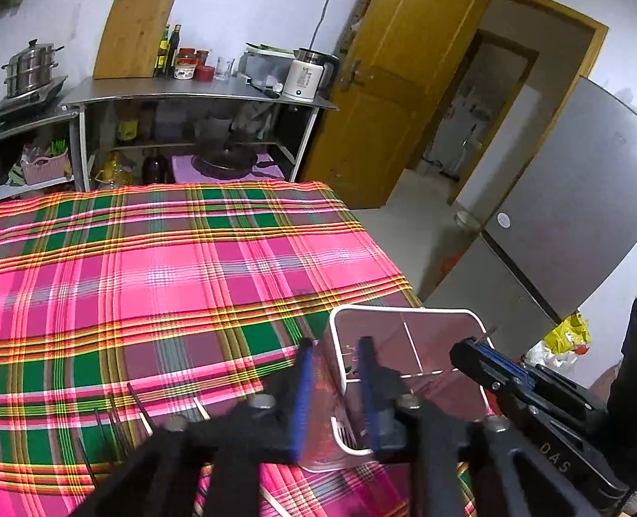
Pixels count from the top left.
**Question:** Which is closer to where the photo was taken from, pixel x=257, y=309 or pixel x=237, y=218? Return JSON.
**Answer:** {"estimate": "pixel x=257, y=309"}

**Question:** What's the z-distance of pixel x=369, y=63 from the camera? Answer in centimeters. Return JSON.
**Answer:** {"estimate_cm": 119.0}

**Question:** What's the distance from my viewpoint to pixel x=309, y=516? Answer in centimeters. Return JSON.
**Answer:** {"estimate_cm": 18.0}

